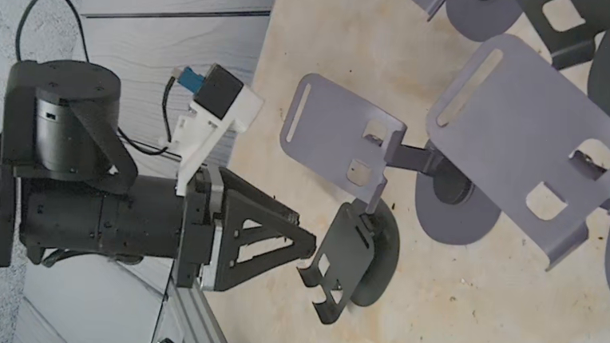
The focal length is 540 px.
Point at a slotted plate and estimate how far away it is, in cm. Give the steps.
Location: (514, 117)
Endpoints: (483, 194), (580, 92)
Apparent size = √((580 - 483)² + (194 - 92)²) = 141 px
True size ≈ 5.7 cm
Depth = focal length × true size / apparent size = 540 × 5.7 / 141 = 21.8 cm
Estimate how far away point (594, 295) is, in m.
0.281
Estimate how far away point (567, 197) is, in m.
0.222
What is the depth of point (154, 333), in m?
0.845
